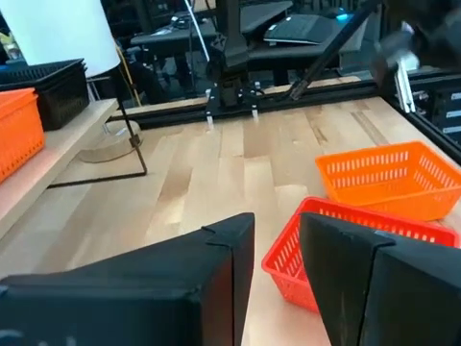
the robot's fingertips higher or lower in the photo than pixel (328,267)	higher
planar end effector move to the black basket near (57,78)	left: 25.2 centimetres, then up: 3.9 centimetres
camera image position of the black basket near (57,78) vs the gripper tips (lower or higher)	higher
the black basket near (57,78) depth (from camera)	38.7 centimetres
